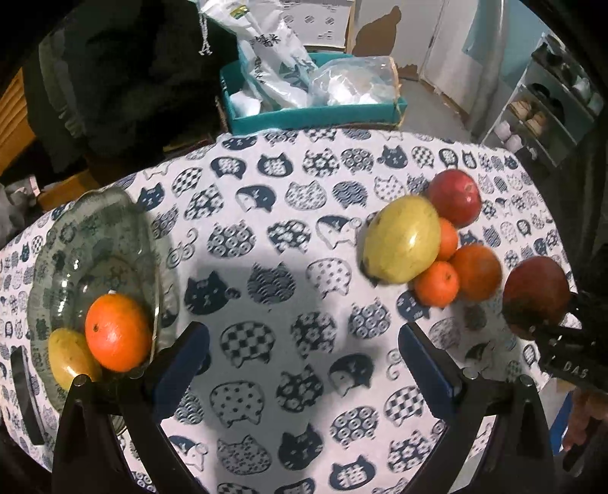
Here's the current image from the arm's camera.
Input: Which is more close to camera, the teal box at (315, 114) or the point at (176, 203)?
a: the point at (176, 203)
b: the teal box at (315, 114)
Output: a
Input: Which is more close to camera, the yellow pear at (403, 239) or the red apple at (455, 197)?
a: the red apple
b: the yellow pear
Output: b
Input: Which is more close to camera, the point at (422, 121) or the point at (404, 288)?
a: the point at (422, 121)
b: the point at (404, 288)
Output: b
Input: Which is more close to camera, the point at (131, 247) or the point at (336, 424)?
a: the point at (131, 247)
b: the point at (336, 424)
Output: b
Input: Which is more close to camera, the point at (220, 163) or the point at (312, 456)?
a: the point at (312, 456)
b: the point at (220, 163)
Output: a
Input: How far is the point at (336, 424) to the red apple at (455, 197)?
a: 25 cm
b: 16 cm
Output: a
